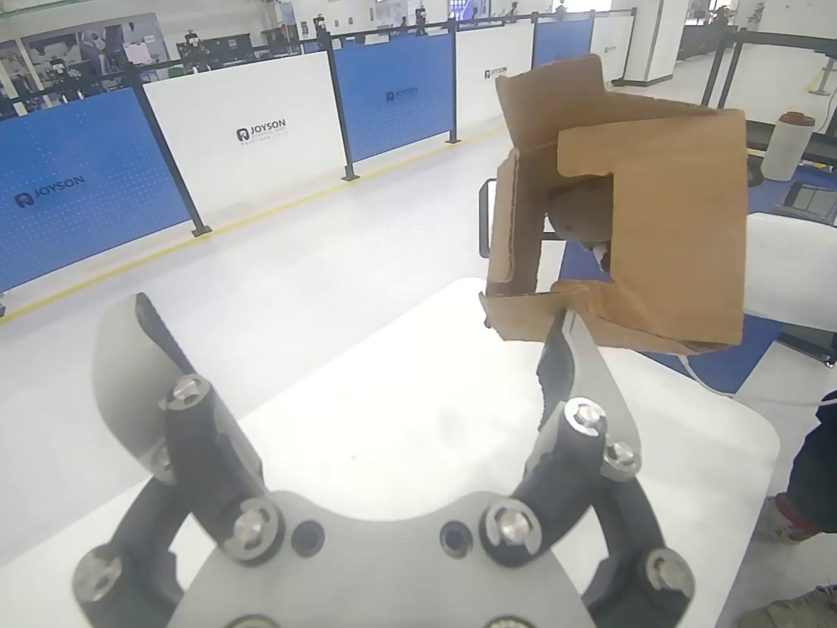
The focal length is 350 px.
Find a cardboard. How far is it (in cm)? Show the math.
Location: (662, 168)
Opposite edges: (609, 346), (626, 94)
Span in the image = sqrt((626 - 609)^2 + (346 - 94)^2) = 253 px
Actual span: about 9.2 cm
Distance from the camera = focal length * actual span / span in the image = 350 * 9.2 / 253 = 12.7 cm
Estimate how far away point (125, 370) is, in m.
0.075
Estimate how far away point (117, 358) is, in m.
0.076
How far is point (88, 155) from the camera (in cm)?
224.7
